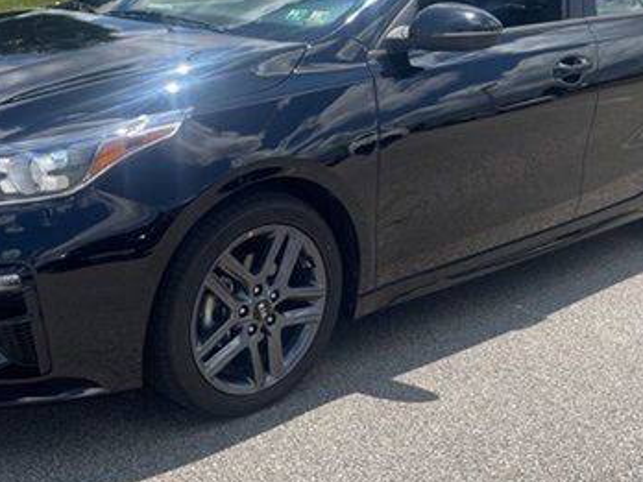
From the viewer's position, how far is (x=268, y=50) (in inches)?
127

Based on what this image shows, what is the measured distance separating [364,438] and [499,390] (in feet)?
2.04

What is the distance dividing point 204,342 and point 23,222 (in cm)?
73

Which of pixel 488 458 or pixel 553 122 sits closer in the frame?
pixel 488 458

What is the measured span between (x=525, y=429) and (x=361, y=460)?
60cm

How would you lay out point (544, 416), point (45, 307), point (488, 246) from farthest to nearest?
1. point (488, 246)
2. point (544, 416)
3. point (45, 307)

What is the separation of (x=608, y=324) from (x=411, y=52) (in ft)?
4.94

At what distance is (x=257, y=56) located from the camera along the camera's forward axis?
320 centimetres

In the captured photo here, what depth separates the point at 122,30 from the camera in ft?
11.9

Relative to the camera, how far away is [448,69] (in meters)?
3.56

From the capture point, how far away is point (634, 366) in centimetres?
375

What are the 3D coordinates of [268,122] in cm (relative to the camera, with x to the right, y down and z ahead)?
(-16, -37, 304)

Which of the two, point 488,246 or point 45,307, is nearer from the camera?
point 45,307

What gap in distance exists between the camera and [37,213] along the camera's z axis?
8.67ft

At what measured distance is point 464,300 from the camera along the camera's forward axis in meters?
4.32

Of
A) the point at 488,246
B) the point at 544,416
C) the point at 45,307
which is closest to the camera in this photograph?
the point at 45,307

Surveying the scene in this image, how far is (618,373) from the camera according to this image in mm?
3682

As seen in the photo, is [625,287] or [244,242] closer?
[244,242]

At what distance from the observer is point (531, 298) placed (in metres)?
4.38

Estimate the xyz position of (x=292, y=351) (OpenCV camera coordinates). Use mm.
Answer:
(-98, 379, 3354)

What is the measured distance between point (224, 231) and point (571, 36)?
194 centimetres

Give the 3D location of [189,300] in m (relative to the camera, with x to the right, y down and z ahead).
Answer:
(-0.40, 0.18, 2.94)

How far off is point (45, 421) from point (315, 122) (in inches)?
50.9
